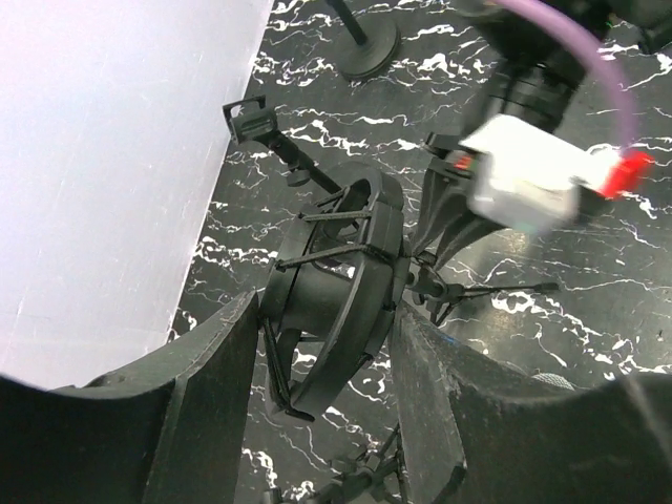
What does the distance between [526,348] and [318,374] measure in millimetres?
389

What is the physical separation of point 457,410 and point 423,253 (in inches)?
11.55

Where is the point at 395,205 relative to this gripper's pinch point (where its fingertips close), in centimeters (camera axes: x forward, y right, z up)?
(-1.7, 2.3, 3.4)

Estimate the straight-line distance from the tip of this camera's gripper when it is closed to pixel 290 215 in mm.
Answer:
502

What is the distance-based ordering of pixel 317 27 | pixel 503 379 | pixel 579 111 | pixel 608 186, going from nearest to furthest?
pixel 503 379, pixel 608 186, pixel 579 111, pixel 317 27

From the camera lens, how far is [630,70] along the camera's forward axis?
452mm

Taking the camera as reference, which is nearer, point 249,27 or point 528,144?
point 528,144

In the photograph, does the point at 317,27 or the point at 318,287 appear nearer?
the point at 318,287

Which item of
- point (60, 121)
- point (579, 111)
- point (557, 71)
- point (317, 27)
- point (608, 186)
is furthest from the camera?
point (317, 27)

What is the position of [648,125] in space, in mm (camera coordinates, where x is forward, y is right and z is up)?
(431, 340, 138)

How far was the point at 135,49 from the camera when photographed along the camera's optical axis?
0.591 meters

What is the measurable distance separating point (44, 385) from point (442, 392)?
663 millimetres

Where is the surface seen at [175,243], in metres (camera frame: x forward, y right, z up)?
(0.702, -0.261, 0.021)

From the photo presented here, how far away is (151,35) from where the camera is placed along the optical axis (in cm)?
60.6

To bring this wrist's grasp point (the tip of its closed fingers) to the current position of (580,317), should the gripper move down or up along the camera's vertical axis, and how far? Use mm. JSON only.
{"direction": "down", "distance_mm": 46}

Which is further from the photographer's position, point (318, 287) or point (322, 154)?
point (322, 154)

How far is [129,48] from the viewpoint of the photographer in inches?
22.98

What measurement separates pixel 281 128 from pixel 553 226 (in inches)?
22.01

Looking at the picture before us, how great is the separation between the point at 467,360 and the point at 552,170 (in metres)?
0.147

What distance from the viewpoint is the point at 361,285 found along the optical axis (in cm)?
12.2

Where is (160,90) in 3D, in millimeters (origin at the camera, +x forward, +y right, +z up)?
(632, -260, 255)

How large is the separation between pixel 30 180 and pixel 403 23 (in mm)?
562

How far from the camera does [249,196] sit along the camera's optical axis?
69.4cm

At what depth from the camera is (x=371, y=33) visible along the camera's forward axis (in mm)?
626

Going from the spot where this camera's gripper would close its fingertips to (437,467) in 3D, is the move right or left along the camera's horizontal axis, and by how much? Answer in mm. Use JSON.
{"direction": "right", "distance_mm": 23}

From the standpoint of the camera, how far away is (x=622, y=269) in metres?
0.414

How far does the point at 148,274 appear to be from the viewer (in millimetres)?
669
